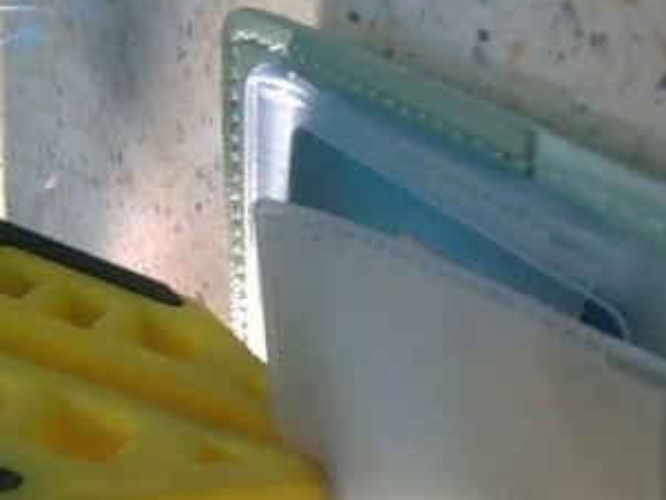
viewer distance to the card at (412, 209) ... 9.5 cm
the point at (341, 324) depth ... 9.5 cm
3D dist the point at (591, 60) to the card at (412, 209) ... 2.6 cm
